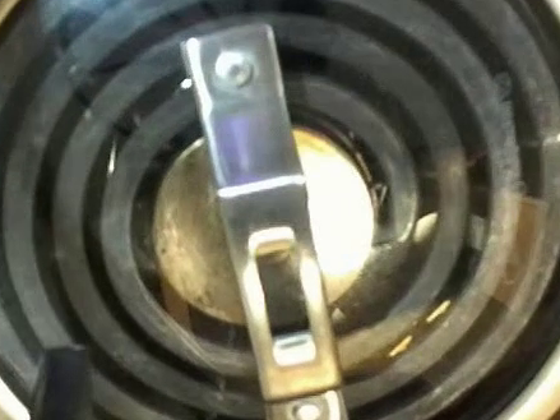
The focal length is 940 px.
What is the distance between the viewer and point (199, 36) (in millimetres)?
213

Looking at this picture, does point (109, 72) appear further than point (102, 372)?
No

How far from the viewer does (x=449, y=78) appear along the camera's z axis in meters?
0.22

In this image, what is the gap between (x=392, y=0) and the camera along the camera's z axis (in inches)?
8.46

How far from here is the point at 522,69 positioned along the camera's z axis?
0.22m

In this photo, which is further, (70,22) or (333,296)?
(333,296)

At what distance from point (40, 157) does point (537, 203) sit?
0.12 meters

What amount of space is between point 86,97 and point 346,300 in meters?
0.08

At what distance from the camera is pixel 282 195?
19.0cm

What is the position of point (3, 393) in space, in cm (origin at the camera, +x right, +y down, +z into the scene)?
(-7.1, 4.7, 23.2)

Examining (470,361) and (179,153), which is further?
(470,361)

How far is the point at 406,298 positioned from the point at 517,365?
0.03 m

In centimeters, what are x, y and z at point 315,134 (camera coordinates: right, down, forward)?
(0.8, -1.7, 22.5)

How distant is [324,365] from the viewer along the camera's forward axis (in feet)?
0.64

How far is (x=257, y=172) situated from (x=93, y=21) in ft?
0.18

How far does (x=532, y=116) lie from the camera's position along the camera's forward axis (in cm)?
22.6

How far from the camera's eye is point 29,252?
0.738ft
